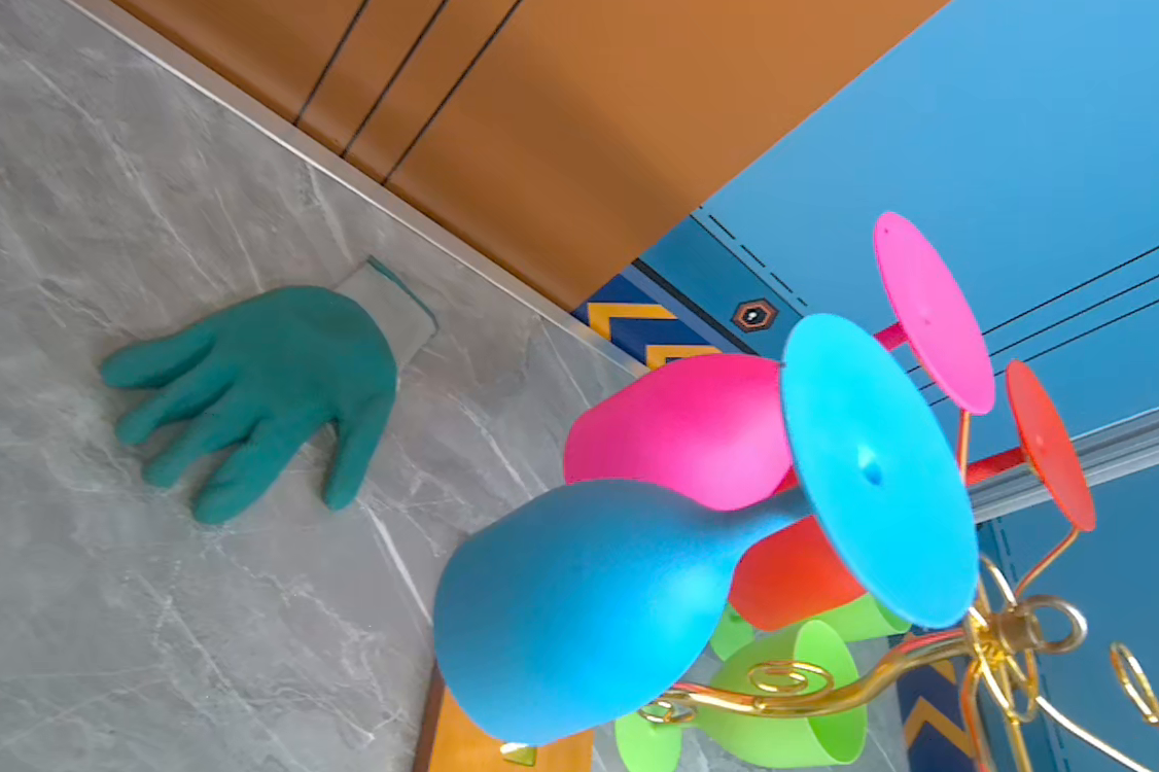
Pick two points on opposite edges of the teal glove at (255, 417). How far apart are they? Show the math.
Physical size ≈ 15.2 cm
Edges: (157, 454), (395, 366)
Size in pixels = √((395 − 157)² + (454 − 366)²) = 254 px
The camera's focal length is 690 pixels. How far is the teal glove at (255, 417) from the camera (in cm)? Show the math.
Distance from the camera = focal length × physical size / size in pixels = 690 × 15.2 / 254 = 41.3 cm
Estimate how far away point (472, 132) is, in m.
0.538
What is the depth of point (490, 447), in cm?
53.3
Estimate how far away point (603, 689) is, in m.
0.216
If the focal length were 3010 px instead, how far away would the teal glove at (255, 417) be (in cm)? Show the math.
Distance from the camera = focal length × physical size / size in pixels = 3010 × 15.2 / 254 = 180.1 cm
